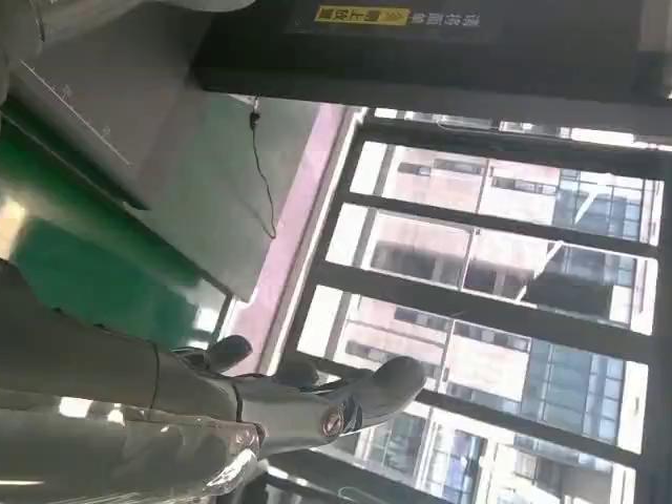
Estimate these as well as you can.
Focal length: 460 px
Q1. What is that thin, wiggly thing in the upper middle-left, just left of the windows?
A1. It looks like a thin dark cable.

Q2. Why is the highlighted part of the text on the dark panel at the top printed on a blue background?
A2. The highlighted part of that text is on a yellow background, not a blue one.

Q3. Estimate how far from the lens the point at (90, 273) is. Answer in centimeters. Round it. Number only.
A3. 47

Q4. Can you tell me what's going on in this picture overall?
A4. This is a tilted indoor view with the grey fingers of a robot hand reaching in from the lower left. A glossy green surface and grey panels are on the left, and a dark panel with Chinese lettering is at the top. Large windows on the right look out on a bright building.

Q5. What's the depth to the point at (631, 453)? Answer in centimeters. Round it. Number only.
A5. 260

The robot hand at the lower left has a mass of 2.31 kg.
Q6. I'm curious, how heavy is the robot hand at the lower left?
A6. The robot hand has a mass of 2.31 kg.

